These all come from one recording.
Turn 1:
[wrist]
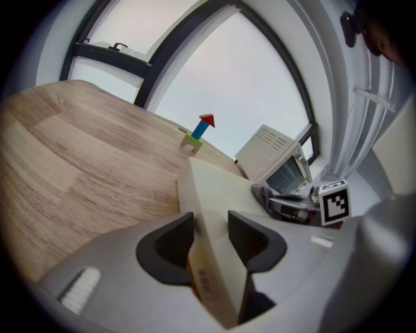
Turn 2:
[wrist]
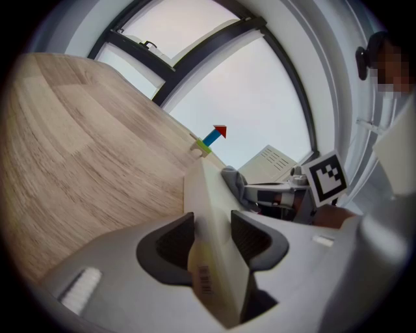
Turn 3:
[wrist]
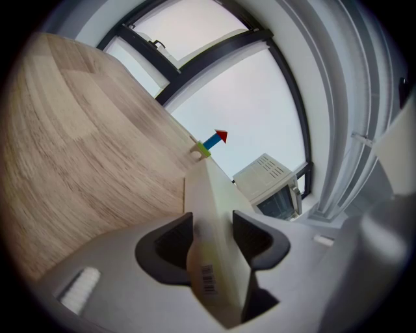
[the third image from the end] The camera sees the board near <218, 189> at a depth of 15.4 cm.
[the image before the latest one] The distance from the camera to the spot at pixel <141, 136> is 16.8 cm.
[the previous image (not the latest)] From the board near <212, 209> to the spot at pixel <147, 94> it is 86.4 cm.
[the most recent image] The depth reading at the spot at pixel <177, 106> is 68.9 cm.
